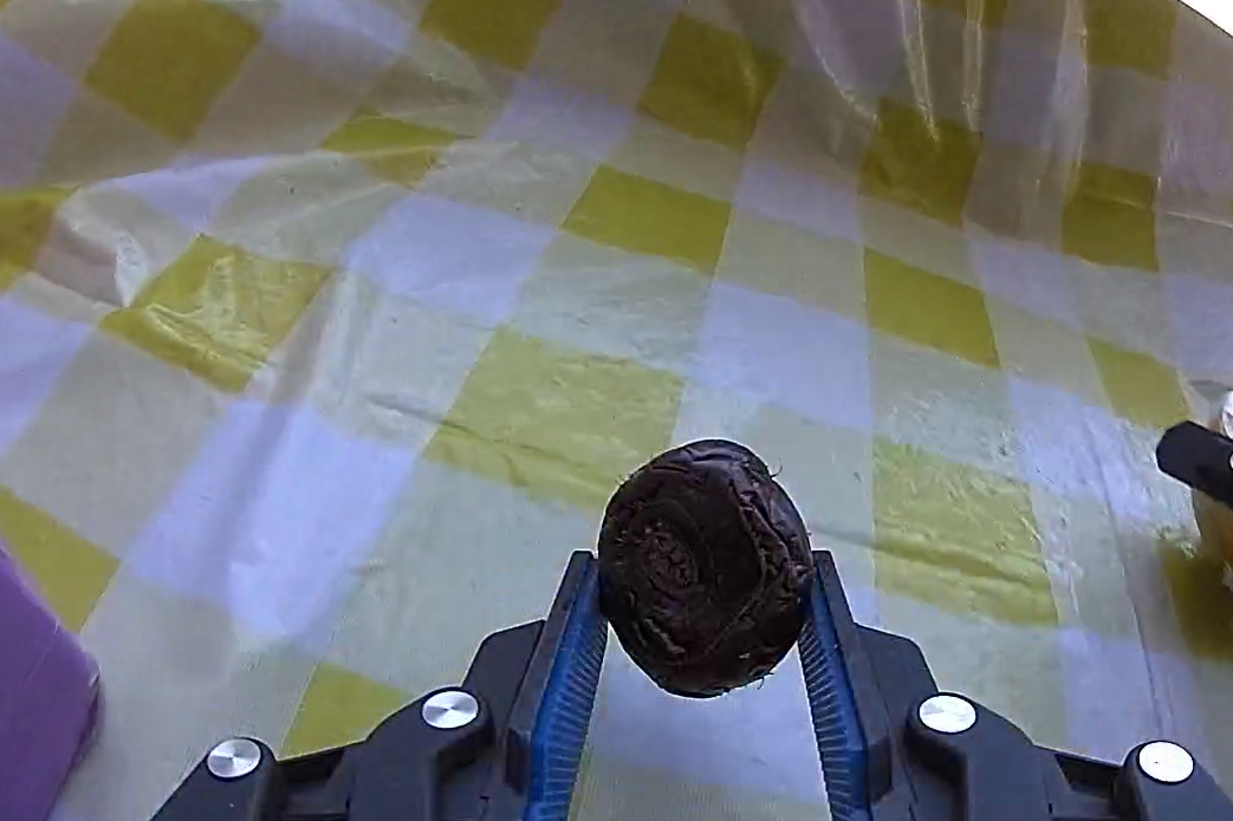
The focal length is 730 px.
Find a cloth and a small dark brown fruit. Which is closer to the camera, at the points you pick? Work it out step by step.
Cloth: at (350, 158), depth ≈ 24.3 cm
Small dark brown fruit: at (705, 564), depth ≈ 11.0 cm
Compare the depths: 11.0 < 24.3
Closer: small dark brown fruit
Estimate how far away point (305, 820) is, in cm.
6.3
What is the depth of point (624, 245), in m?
0.25
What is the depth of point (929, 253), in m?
0.31
